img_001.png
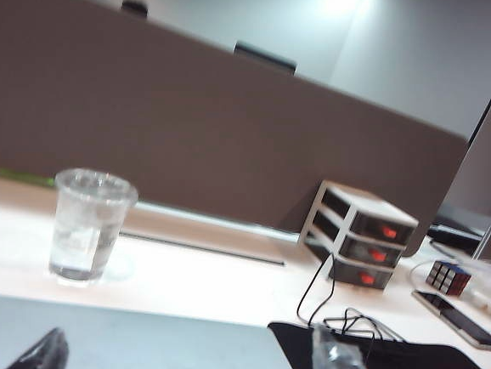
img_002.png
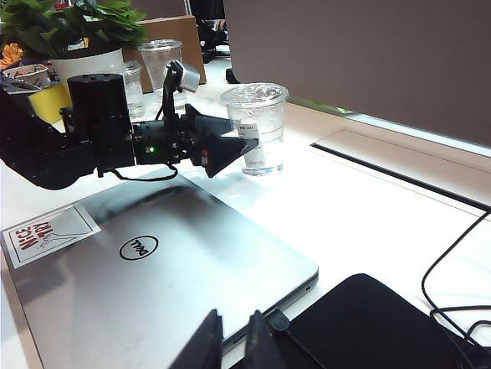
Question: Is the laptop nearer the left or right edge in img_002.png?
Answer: Left

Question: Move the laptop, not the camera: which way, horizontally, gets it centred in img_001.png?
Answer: Right

